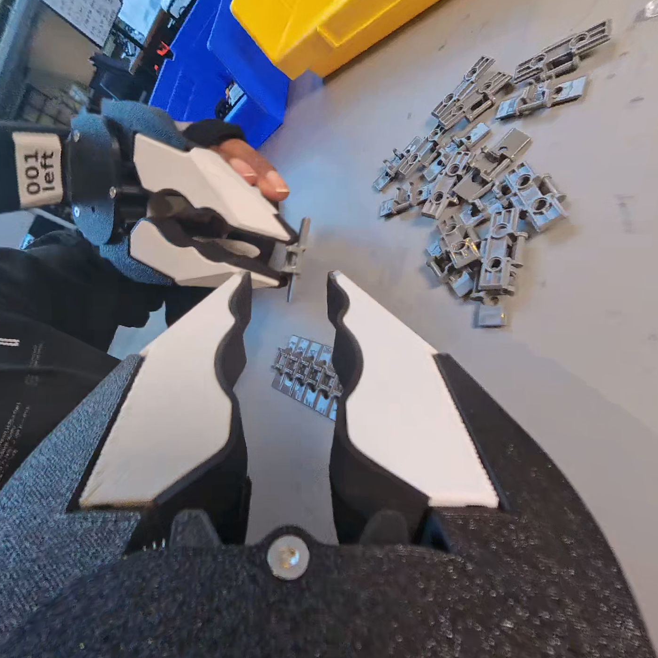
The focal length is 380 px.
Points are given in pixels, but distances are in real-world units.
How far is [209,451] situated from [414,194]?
0.641 feet

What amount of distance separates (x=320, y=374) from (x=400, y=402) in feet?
0.49

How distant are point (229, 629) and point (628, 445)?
0.13m

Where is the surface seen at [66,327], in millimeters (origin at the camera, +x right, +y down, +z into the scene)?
(-285, -3, 384)

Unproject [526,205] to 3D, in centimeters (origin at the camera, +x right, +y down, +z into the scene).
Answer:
(8.3, -5.4, 16.8)

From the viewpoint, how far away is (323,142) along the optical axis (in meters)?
0.33

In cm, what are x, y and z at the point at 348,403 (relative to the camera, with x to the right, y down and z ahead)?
(0.4, 1.5, 8.2)

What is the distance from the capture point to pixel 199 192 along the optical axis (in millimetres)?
168

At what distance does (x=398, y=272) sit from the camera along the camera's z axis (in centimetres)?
21.6

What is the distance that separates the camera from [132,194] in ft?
0.66

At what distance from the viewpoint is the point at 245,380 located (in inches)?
11.29

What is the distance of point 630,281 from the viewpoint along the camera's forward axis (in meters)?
0.14

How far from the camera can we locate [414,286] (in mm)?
205

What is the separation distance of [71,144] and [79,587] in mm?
241

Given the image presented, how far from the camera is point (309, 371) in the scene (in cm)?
24.0

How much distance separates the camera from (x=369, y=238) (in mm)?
242
